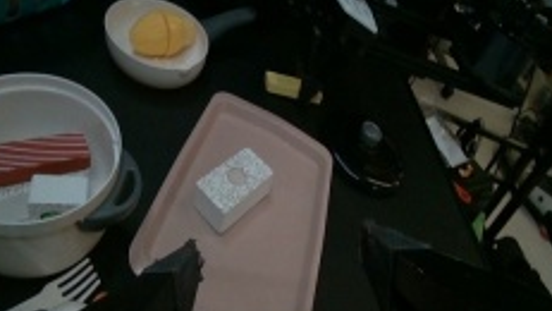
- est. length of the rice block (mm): 71
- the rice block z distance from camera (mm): 329
